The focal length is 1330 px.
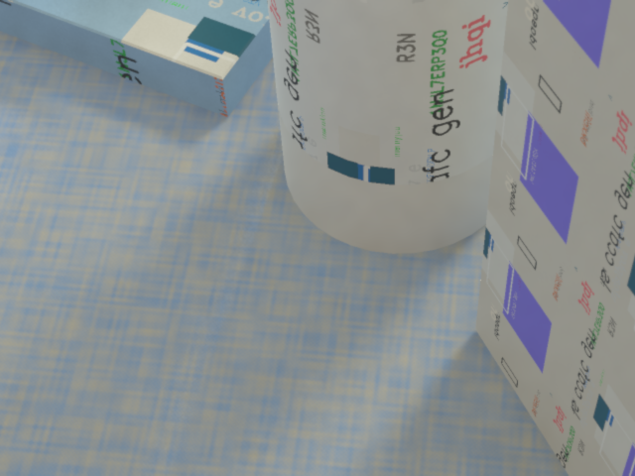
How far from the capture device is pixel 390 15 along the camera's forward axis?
1.268 feet

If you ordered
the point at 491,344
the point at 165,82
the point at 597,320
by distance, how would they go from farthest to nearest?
the point at 165,82, the point at 491,344, the point at 597,320

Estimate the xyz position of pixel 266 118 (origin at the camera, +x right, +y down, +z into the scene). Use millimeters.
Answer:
(-20, -47, 524)

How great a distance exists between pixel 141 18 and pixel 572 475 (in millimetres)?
245

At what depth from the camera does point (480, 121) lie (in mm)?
435

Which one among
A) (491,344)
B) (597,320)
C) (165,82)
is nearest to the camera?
(597,320)

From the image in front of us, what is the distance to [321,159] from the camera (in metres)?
0.46

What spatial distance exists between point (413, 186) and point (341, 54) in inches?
2.55

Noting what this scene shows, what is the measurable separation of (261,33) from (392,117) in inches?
4.67

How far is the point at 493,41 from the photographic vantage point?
0.41m

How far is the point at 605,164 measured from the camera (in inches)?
12.56

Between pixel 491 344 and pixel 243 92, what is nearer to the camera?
pixel 491 344

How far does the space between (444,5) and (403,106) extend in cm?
4.3

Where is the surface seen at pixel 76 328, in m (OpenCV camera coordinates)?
(-0.085, 0.032, 0.469)

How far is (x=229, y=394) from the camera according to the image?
451mm

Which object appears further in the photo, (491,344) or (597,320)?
(491,344)

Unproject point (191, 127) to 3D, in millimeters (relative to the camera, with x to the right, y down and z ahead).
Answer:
(-49, -43, 522)

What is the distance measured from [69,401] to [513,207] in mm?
168

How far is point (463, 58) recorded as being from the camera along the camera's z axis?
40.6cm

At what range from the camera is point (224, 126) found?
0.52 m

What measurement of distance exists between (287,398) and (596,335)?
0.409 ft

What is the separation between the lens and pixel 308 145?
0.46 meters
